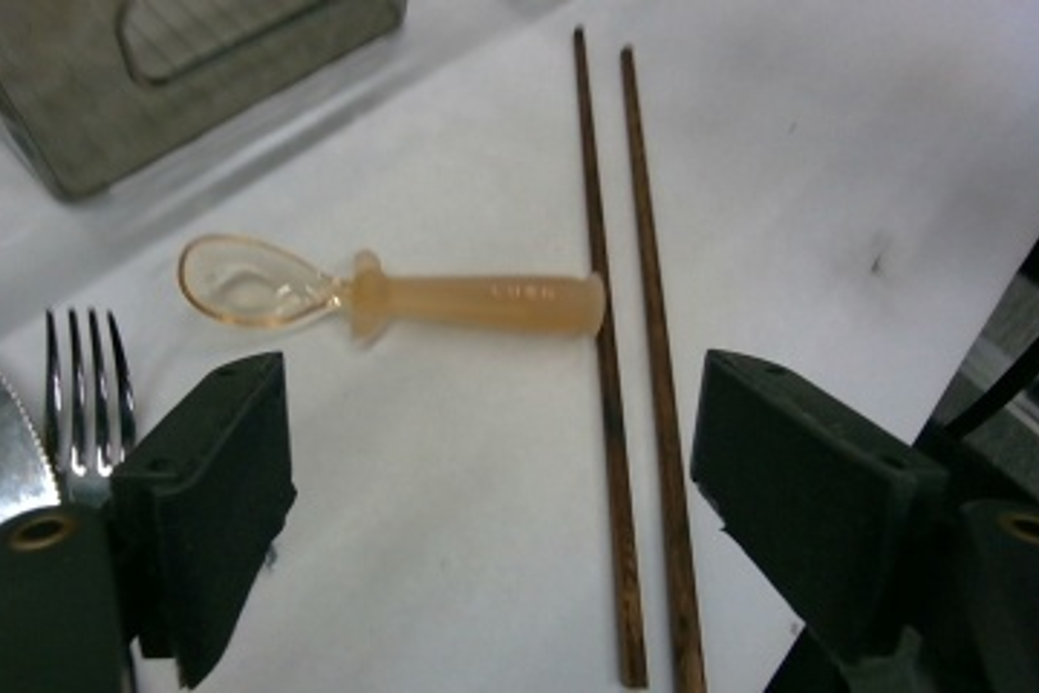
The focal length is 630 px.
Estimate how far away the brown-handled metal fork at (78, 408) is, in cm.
15.9
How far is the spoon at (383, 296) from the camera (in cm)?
19.9
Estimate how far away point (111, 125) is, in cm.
18.1
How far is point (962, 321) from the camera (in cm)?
24.6
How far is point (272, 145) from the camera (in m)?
0.219
